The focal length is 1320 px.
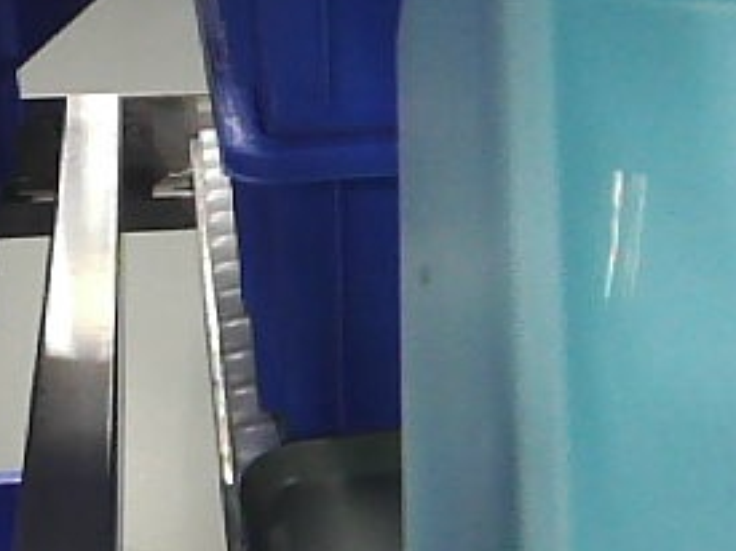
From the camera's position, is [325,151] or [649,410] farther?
[325,151]

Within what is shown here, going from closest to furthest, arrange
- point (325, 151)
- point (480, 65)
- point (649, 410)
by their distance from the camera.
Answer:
1. point (480, 65)
2. point (649, 410)
3. point (325, 151)

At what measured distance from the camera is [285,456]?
2.194 feet

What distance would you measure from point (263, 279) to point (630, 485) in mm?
423

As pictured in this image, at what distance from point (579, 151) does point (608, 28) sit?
2.6cm

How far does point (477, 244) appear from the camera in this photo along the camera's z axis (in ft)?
0.464

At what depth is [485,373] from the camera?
0.132m

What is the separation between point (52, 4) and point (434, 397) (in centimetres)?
58.6

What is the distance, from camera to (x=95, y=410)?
2.123ft

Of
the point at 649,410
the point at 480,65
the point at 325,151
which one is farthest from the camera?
the point at 325,151

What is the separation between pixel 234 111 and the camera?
58.6 cm

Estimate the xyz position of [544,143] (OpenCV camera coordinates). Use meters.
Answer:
(0.017, -0.013, 0.125)

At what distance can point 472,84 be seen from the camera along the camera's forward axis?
0.487ft

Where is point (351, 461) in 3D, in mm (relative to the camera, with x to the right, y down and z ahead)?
(-8, 94, 666)

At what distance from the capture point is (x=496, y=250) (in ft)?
0.421

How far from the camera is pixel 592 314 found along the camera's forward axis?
22.1 cm

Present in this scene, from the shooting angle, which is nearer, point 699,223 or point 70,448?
point 699,223

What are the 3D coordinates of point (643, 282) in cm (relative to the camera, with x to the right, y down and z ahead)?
(4.6, 0.1, 21.9)

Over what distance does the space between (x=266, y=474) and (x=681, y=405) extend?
0.468 meters

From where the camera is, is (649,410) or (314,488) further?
(314,488)

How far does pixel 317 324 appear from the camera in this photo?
641 millimetres

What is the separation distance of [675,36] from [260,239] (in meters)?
0.382

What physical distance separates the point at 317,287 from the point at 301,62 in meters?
0.115
